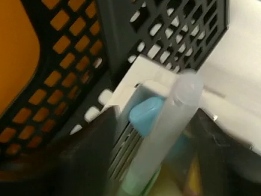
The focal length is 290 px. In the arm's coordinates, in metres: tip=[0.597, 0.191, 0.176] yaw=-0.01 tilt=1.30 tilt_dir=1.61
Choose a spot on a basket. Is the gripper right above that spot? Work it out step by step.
Basket: at (126, 85)
Where the gripper would land: (160, 124)
Error right in the image: about -0.022 m
Error up in the image: about 0.026 m
Image right, in the arm's axes = (cos(yaw), sin(yaw)) = (cos(-0.01), sin(-0.01)) = (1.000, -0.010)
Image up, in the arm's axes = (-sin(yaw), cos(yaw)) = (0.010, 1.000)
Move = error right * image right + error up * image up = -0.022 * (1.000, -0.010) + 0.026 * (0.010, 1.000) = (-0.022, 0.026) m
New position = tip + move = (0.597, 0.191) + (-0.022, 0.026) = (0.575, 0.217) m
Distance to move = sqrt((-0.022)^2 + 0.026^2) = 0.034 m
Lined up (within 0.02 m)? 0.034 >= 0.02, so no
